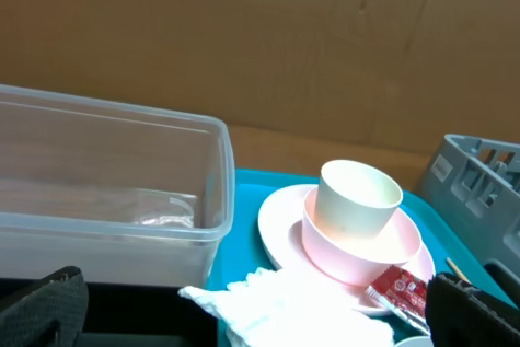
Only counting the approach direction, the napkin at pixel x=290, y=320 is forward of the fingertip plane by 0.100 m.
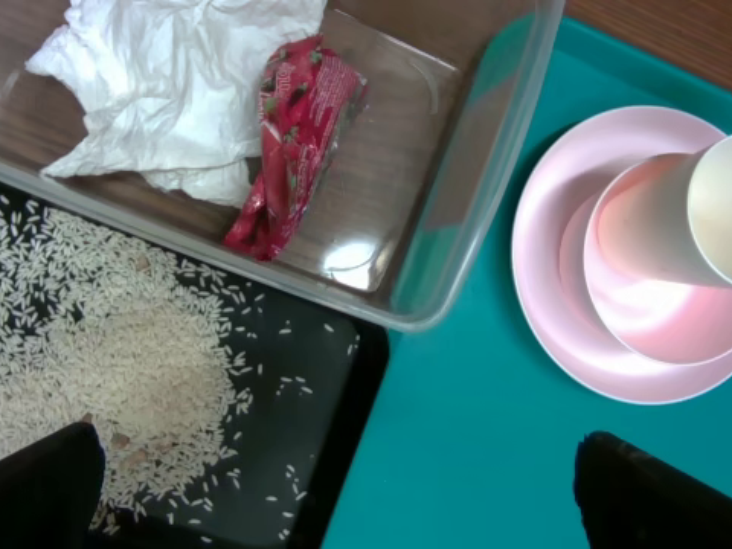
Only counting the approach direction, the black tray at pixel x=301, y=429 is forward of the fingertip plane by 0.158 m.
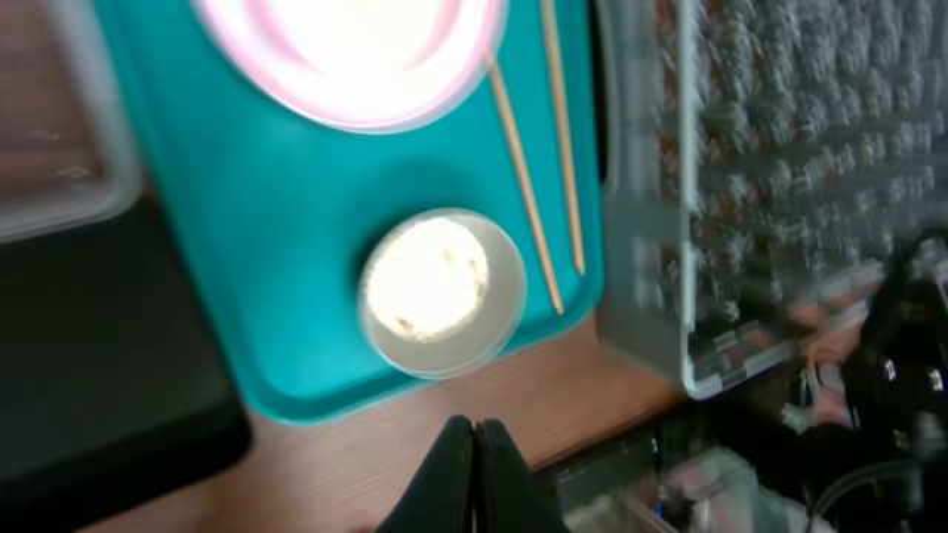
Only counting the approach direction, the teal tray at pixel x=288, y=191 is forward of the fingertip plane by 0.236 m.
